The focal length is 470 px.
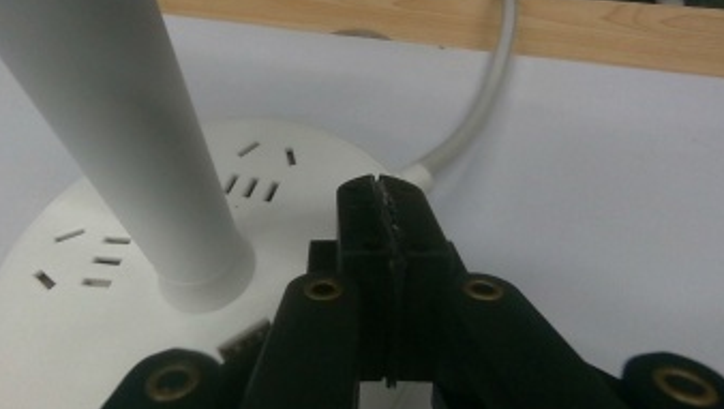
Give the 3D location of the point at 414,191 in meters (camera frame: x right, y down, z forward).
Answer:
(0.011, -0.003, 0.098)

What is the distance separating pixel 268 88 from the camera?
0.21m

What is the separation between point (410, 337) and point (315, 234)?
1.96 inches

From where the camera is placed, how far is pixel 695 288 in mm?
149

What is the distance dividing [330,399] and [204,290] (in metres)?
0.07

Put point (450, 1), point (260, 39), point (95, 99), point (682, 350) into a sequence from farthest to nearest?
point (450, 1), point (260, 39), point (682, 350), point (95, 99)

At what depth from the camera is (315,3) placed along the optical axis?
297 millimetres

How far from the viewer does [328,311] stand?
0.07m

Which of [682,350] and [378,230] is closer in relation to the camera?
[378,230]

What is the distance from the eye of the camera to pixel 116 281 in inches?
4.51

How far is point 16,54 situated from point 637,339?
0.16 metres

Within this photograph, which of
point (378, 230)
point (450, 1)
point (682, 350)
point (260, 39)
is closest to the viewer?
point (378, 230)

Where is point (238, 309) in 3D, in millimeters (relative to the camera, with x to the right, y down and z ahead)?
(-30, 25, 110)

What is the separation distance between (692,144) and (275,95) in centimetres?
16.9

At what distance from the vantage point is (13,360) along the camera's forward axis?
0.10 metres

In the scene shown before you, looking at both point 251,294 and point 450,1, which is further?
point 450,1

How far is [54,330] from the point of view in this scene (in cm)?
10.7

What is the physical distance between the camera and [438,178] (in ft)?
0.57

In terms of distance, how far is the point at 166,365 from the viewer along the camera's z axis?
0.194 feet

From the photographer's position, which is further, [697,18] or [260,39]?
[697,18]

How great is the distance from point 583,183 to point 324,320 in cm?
14.0

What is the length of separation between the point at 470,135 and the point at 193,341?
0.394 ft

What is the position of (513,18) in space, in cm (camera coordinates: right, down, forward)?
(7.3, -9.1, 23.0)
